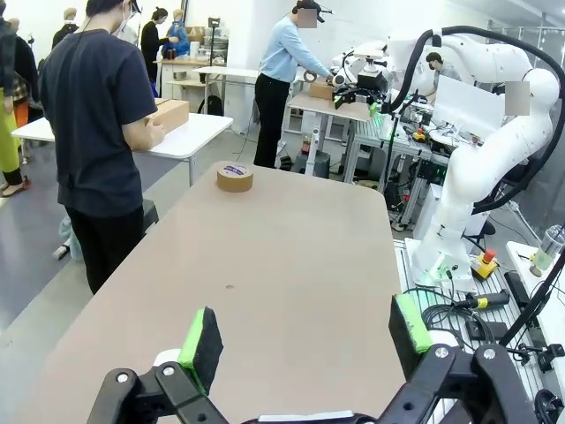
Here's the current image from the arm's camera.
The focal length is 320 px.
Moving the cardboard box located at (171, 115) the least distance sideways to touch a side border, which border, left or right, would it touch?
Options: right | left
left
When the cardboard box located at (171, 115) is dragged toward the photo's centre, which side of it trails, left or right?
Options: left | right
left
